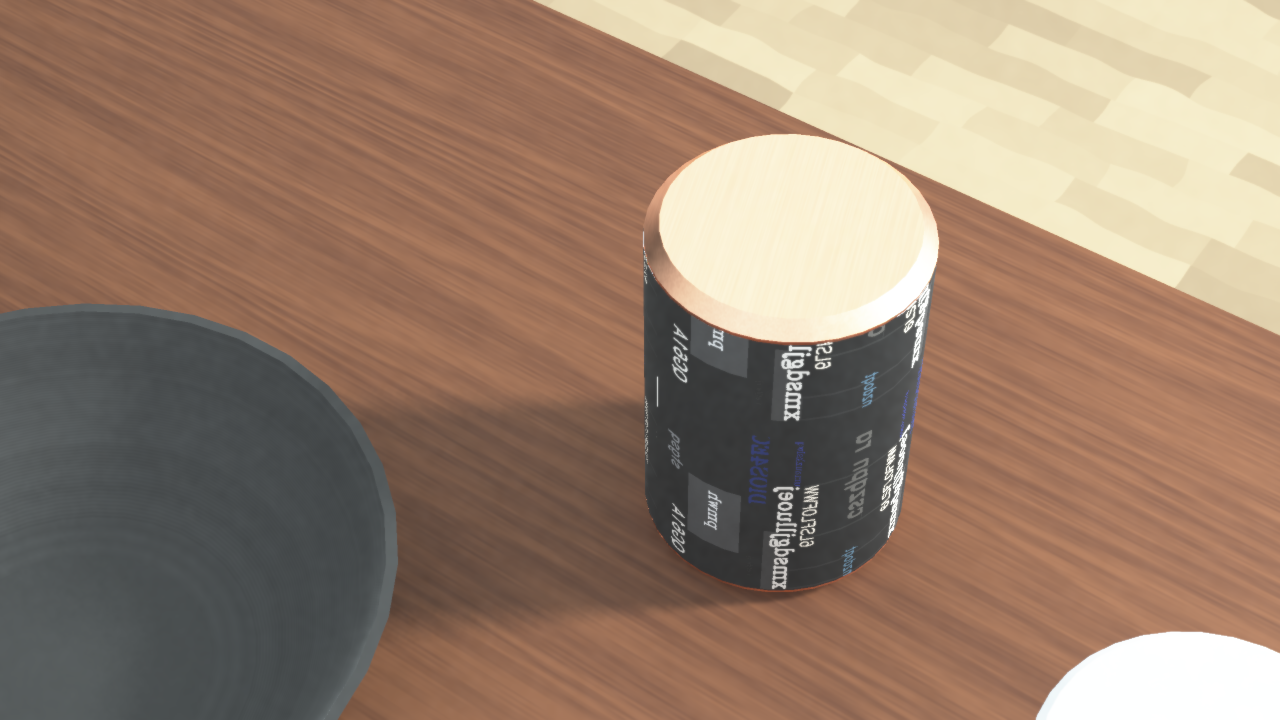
**Question:** I want the one farther from the camera, the point at (857, 414) or the point at (678, 63).
**Answer:** the point at (678, 63)

**Question:** i need the depth for the can at pixel (783, 357)
**Answer:** 486 mm

**Question:** Is the separation between the point at (193, 140) and the camera under 500 mm?
**Answer:** nope

**Question:** distance camera the point at (923, 265)
**Answer:** 495 mm

**Question:** What is the direct line distance between the can at pixel (783, 357) and the point at (220, 163)?
**Answer:** 272 mm

**Question:** If you stretched a string from the point at (389, 545) straight to the point at (193, 140), how long would it be?
**Answer:** 233 mm

**Question:** Estimate the camera's range to the point at (904, 90).
**Answer:** 1844 mm

**Question:** Depth to the point at (389, 545), please.
**Answer:** 513 mm

